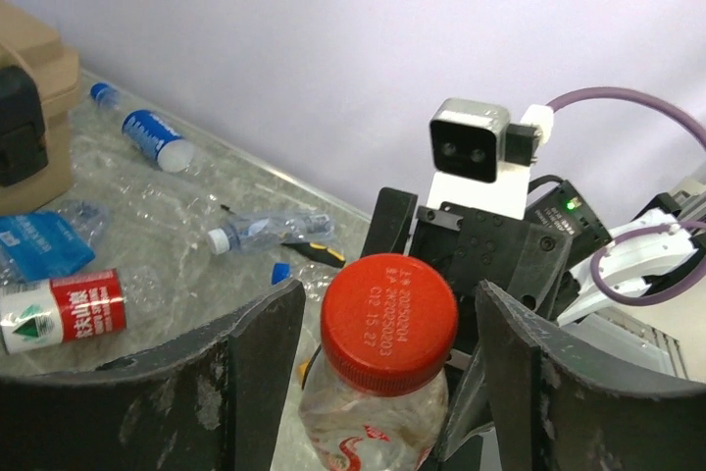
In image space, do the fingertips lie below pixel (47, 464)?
No.
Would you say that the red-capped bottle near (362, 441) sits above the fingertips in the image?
No.
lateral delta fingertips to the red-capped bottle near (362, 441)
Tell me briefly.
Roughly 11 millimeters left.
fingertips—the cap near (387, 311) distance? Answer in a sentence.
I'd put it at 32 millimeters.
